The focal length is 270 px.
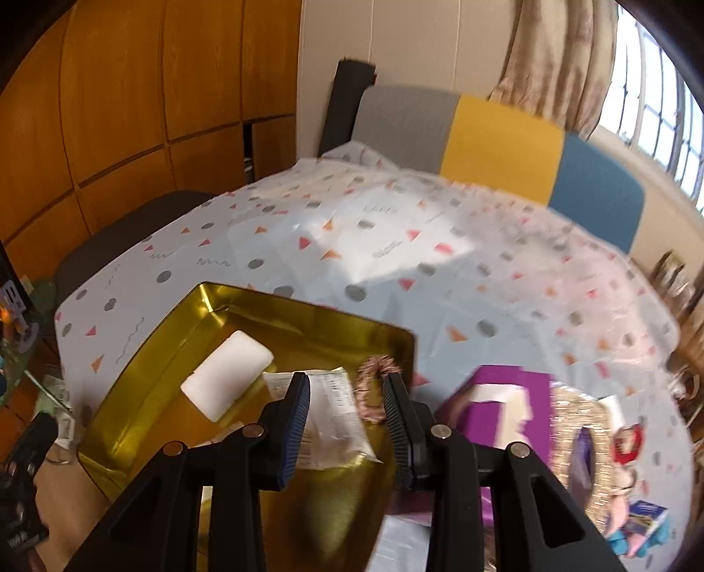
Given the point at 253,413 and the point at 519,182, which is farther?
the point at 519,182

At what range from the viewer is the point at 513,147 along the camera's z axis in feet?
2.06

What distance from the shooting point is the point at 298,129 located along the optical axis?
126.7 centimetres

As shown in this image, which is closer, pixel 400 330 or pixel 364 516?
pixel 364 516

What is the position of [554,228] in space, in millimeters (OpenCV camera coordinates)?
(586, -223, 566)

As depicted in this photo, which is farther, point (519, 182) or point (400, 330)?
point (519, 182)

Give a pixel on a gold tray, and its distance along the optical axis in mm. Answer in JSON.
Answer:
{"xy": [133, 375], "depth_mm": 222}

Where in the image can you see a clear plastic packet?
(337, 423)

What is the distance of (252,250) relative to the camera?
448 millimetres

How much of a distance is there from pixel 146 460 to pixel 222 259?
1.128ft

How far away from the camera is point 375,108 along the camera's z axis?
81.4cm

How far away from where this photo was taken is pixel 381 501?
6.81 inches

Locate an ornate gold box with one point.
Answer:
(577, 441)

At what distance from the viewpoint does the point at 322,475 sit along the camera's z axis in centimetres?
21.0

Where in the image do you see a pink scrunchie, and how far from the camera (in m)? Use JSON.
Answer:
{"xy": [375, 375], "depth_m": 0.273}

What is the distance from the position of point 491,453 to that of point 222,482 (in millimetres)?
74

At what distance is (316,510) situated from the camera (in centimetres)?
18.5

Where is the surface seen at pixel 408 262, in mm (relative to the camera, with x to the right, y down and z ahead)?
(106, -76, 445)

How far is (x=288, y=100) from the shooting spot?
1.10 meters

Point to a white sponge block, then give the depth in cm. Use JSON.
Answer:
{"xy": [227, 379], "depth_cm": 24.9}

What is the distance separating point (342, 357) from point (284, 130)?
1.37m

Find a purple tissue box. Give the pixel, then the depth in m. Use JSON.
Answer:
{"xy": [498, 410], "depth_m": 0.134}

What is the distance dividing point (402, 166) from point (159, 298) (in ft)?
2.79
